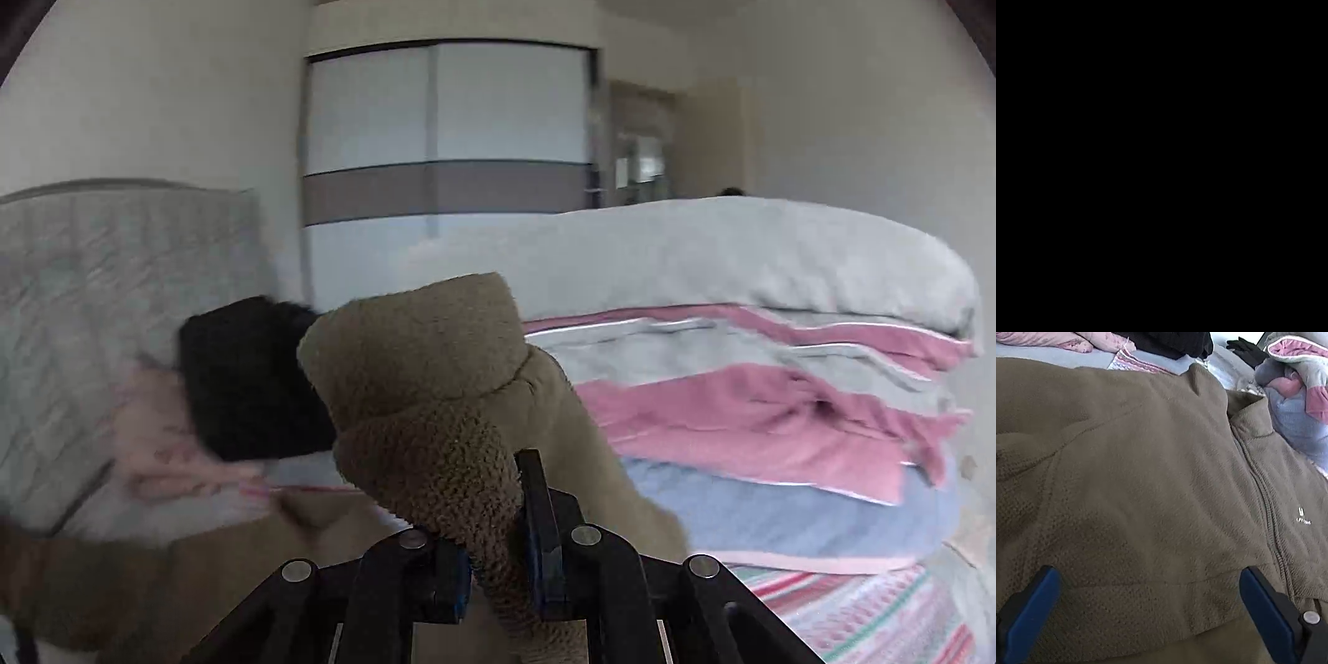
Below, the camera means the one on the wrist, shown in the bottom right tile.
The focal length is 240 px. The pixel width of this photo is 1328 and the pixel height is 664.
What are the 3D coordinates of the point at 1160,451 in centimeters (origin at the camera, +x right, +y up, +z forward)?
(-0.1, 4.1, 20.4)

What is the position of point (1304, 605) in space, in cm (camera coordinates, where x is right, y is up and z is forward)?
(15.6, -11.3, 20.4)

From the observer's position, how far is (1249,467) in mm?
309

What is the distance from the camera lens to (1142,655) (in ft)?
0.343

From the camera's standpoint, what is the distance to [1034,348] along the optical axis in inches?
11.95

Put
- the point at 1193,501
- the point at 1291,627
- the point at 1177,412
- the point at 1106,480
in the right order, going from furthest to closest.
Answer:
the point at 1177,412 > the point at 1193,501 > the point at 1106,480 > the point at 1291,627

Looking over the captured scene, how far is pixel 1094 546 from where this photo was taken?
12.1 centimetres

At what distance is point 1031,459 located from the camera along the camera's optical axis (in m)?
0.132

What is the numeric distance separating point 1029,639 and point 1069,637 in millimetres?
32

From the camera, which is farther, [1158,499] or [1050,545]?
[1158,499]

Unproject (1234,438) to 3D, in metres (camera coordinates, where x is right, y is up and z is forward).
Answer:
(0.109, 0.088, 0.336)

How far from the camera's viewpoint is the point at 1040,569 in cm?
9.1

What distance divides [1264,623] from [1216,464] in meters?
0.191

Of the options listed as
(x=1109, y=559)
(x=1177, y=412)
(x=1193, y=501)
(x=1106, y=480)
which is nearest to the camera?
(x=1109, y=559)

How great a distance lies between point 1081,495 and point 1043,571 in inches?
2.12

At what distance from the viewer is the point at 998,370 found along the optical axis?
172 millimetres

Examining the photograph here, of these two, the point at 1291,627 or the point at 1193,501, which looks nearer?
the point at 1291,627

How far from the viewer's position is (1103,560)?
120 millimetres

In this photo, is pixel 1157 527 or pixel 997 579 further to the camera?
pixel 1157 527

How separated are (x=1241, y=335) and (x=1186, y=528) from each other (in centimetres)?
213.9

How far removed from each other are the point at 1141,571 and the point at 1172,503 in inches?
2.48

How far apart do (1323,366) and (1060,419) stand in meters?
0.583

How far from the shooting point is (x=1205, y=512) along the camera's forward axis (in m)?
0.195
